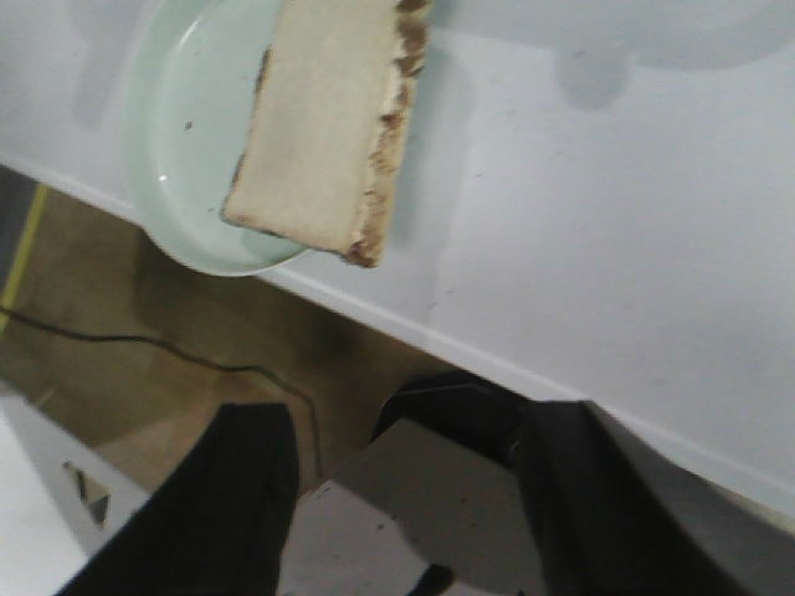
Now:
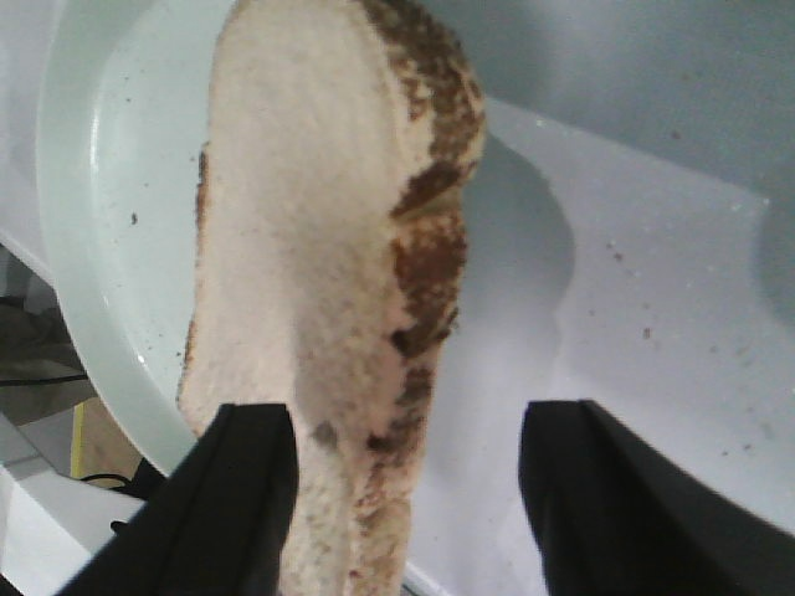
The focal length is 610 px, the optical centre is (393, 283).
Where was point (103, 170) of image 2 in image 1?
[168, 99]
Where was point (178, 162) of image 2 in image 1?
[231, 82]
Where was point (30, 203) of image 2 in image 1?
[84, 143]
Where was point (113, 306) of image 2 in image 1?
[156, 189]
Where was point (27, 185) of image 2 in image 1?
[85, 131]
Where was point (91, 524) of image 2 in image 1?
[42, 465]
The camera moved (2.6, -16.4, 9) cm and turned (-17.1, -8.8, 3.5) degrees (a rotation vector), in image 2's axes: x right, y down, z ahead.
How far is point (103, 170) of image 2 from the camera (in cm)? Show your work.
Same point in image 1: (168, 99)
Lens distortion: small
Corrected for the turn = (168, 99) rotated by (17.1, 8.8, -3.5) degrees = (228, -97)
Parallax in y = -97 − 170 = -267 px
Pixels from centre = -97 − 283 = -380 px
Depth = (focal length × move down − pixels from centre × move ahead) ÷ parallax = (610 × (-16.4) − (-380) × 9) ÷ (-267) = (-10004 − (-3420)) ÷ (-267) = -6584 ÷ (-267) = 24.7 cm
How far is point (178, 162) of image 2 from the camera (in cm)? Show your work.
Same point in image 1: (231, 82)
Lens distortion: small
Corrected for the turn = (231, 82) rotated by (17.1, 8.8, -3.5) degrees = (292, -129)
Parallax in y = -129 − 162 = -291 px
Pixels from centre = -129 − 283 = -412 px
Depth = (focal length × move down − pixels from centre × move ahead) ÷ parallax = (610 × (-16.4) − (-412) × 9) ÷ (-291) = (-10004 − (-3708)) ÷ (-291) = -6296 ÷ (-291) = 21.6 cm
